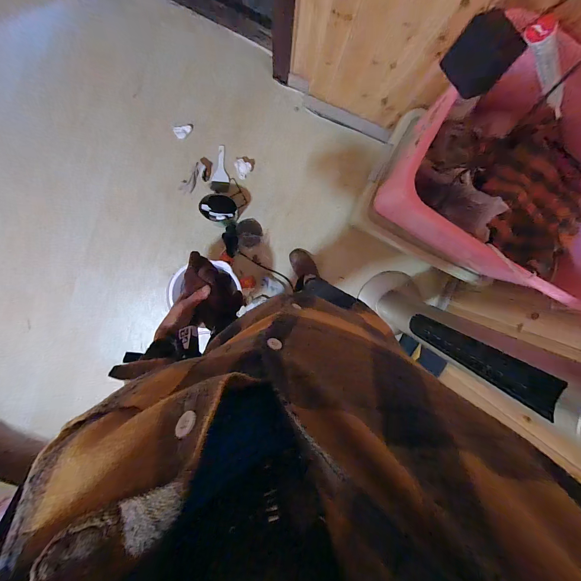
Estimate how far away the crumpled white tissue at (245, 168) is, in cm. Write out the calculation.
Edges: (244, 156), (244, 180)
Actual span ≈ 10.1 cm
Span in the image = 180 - 156 = 24 px
Focal length ≈ 280 px
Distance from the camera = focal length × actual span / span in the image = 280 × 10.1 / 24 = 117.8 cm
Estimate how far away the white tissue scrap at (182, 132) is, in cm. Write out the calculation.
Edges: (172, 130), (192, 130)
Actual span ≈ 8.4 cm
Span in the image = 192 - 172 = 20 px
Distance from the camera = focal length × actual span / span in the image = 280 × 8.4 / 20 = 117.6 cm
